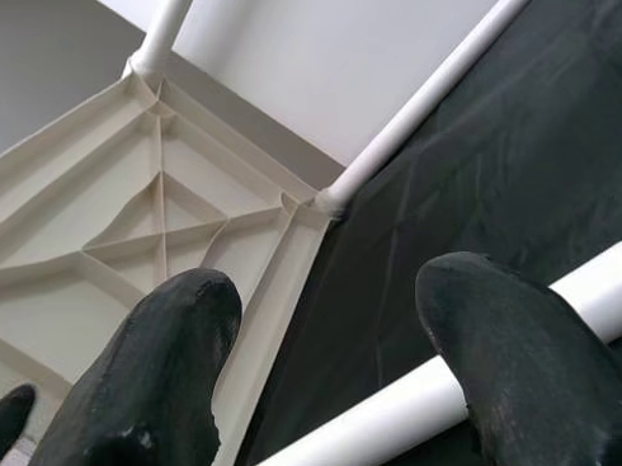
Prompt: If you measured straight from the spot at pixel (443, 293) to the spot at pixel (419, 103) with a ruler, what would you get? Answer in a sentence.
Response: The distance is about 0.721m.

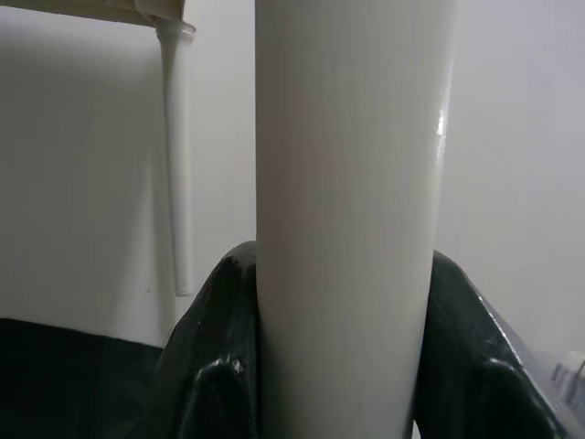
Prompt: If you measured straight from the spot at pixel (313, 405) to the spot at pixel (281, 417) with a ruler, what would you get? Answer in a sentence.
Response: The distance is about 0.008m.

